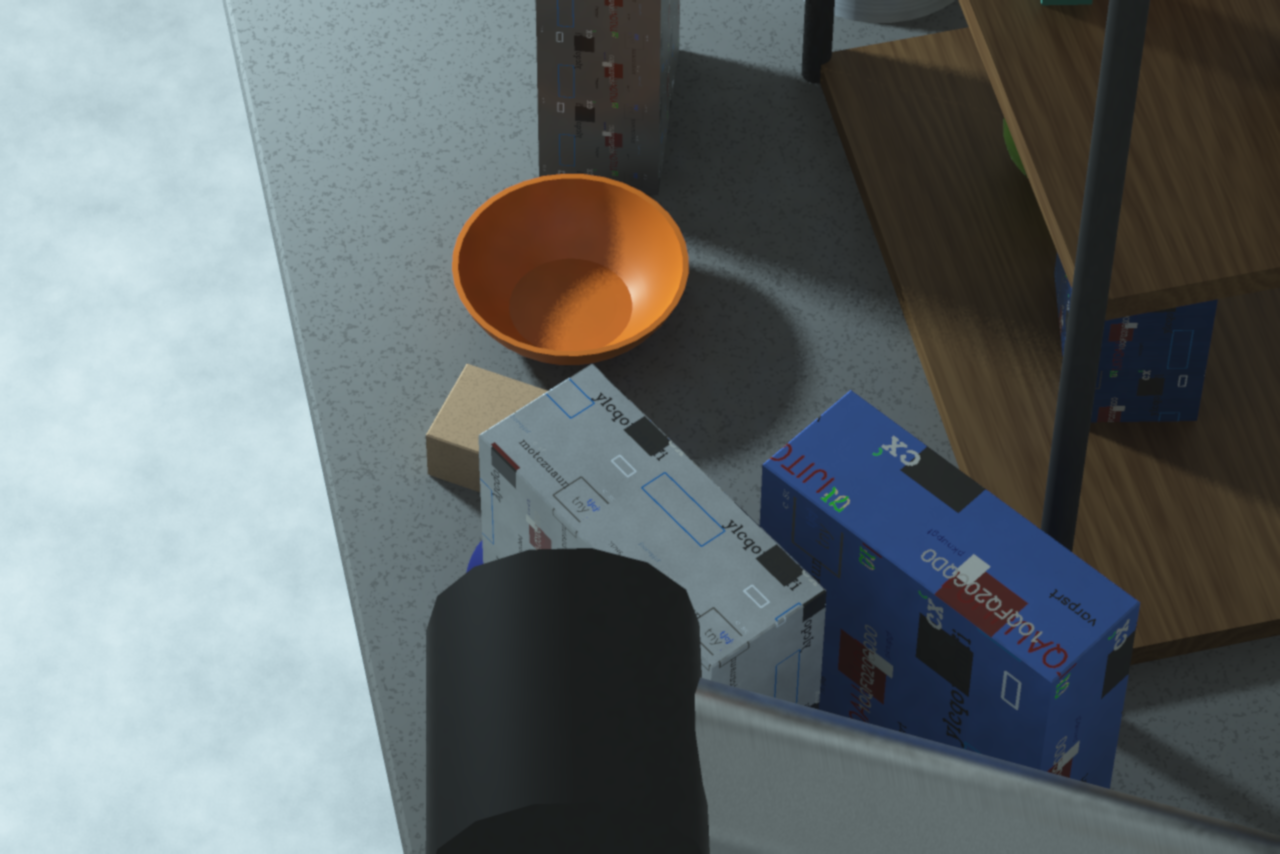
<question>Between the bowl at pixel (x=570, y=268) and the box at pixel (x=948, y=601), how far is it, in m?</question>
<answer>approx. 0.44 metres</answer>
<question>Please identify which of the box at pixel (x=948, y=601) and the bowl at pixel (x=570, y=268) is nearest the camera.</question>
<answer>the box</answer>
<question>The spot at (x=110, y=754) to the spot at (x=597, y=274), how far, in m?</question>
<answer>approx. 0.77 metres</answer>
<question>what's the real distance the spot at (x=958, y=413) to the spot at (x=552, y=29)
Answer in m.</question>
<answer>approx. 0.27 metres</answer>
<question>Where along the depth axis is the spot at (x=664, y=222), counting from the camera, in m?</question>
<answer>approx. 2.20 metres</answer>
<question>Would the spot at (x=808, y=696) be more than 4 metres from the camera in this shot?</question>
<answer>no</answer>
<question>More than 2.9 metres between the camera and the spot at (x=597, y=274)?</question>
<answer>no</answer>
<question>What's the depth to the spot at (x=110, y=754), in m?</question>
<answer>approx. 2.85 metres</answer>
